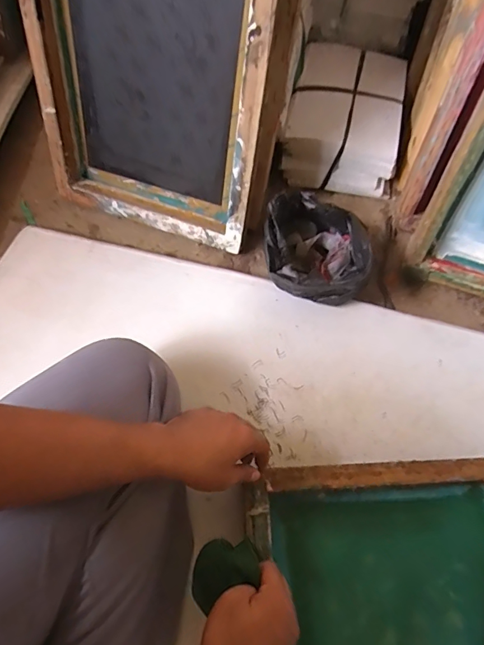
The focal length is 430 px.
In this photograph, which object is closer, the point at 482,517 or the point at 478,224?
the point at 482,517

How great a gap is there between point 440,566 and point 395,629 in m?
0.09

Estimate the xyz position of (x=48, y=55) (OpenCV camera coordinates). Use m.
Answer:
(-0.275, -0.380, 0.609)

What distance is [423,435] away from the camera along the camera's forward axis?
0.58 m

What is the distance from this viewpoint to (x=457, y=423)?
0.59 m

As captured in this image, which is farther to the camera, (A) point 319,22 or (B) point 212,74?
(A) point 319,22

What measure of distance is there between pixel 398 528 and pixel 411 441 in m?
0.11

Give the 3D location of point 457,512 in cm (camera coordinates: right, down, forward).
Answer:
(27.2, 24.0, 54.1)

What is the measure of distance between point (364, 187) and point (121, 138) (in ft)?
1.40

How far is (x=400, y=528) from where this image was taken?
0.54m

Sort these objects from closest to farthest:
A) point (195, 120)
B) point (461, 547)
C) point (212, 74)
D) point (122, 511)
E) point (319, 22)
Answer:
point (122, 511) → point (461, 547) → point (212, 74) → point (195, 120) → point (319, 22)

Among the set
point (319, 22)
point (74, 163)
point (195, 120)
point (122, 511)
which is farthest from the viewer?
point (319, 22)

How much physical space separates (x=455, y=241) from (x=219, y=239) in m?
0.38

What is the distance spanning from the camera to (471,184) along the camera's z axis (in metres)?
0.63

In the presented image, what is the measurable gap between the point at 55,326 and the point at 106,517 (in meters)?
0.31

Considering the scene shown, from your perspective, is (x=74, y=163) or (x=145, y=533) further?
(x=74, y=163)

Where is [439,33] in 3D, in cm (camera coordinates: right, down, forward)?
(31.2, -45.7, 67.8)

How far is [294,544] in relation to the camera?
1.728 ft

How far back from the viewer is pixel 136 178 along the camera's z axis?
73.6 cm

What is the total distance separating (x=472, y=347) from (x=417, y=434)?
161 mm

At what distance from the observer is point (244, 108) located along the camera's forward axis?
561 mm

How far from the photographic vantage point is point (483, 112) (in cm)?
53.3

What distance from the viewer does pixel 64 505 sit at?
0.42 m
